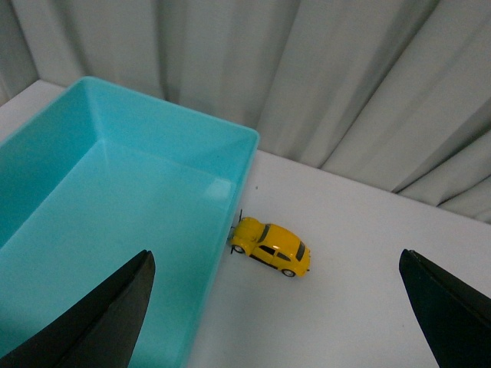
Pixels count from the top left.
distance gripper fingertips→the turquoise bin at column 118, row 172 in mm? 390 mm
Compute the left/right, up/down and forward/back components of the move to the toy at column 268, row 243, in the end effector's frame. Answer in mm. 21 mm to the right, then 178 mm down, then 216 mm forward
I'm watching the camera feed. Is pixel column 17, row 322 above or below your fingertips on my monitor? below
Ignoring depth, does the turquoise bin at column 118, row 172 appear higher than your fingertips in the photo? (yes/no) yes
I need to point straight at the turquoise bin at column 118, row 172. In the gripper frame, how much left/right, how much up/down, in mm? 191 mm to the left, then 130 mm down
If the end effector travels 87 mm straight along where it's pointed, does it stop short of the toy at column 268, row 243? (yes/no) yes
